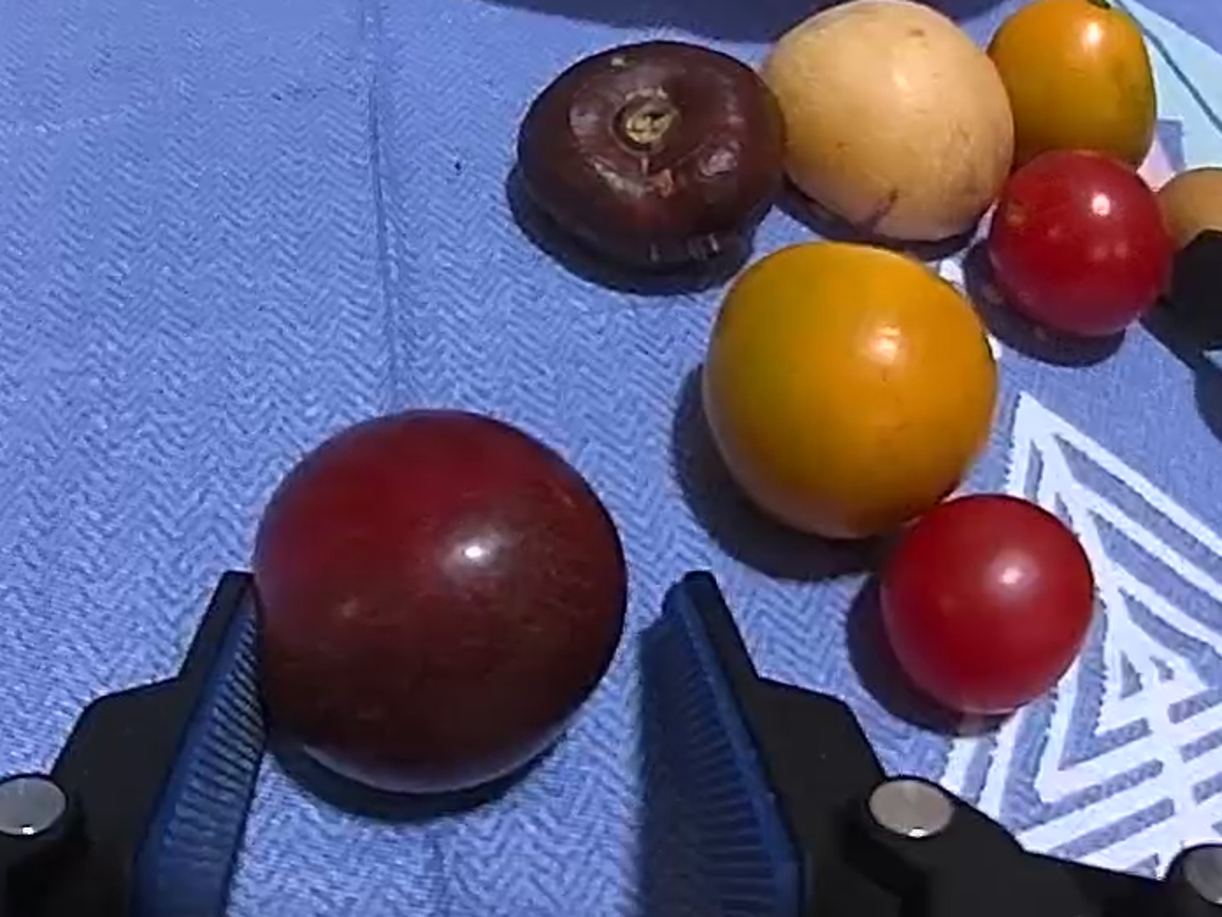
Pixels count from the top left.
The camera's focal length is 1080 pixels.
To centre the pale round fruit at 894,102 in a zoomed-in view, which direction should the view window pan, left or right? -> Right
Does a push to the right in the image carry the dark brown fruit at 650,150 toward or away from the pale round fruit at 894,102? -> Toward
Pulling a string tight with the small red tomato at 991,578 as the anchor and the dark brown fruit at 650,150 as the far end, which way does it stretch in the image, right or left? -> Left
